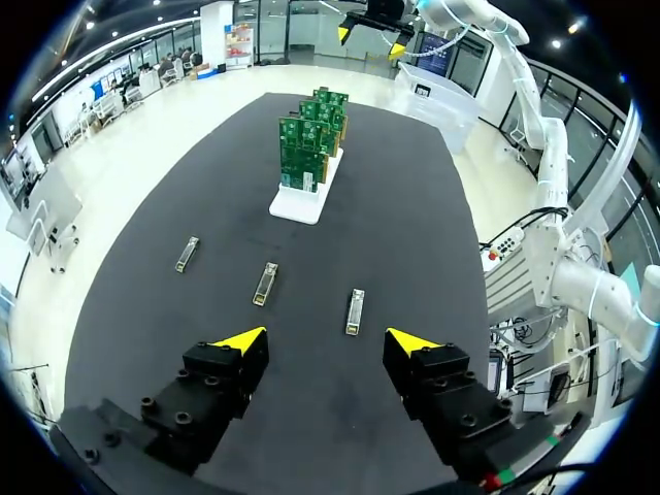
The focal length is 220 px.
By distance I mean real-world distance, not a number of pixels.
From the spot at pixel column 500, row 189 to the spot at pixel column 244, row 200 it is 2874 millimetres.
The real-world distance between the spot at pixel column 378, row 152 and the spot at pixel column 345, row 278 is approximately 350 millimetres.
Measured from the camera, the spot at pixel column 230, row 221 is 315 millimetres away.
